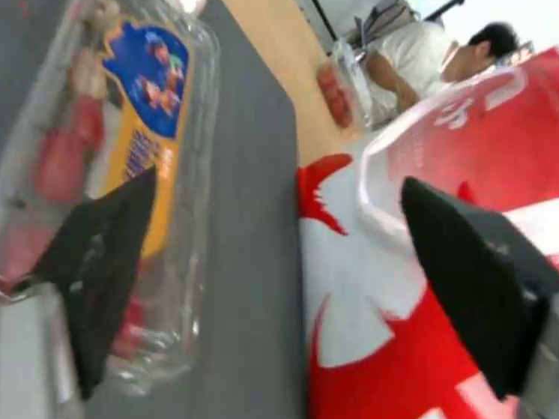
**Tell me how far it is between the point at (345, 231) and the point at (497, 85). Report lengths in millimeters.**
159 millimeters.

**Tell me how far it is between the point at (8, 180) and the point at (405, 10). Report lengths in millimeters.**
2362 millimeters.

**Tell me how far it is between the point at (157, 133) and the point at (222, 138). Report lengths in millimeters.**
99 millimeters.

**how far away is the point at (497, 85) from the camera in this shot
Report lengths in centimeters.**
28.5 centimeters.

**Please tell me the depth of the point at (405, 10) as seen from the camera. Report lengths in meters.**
2.189 meters.

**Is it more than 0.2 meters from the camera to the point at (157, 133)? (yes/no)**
Yes.

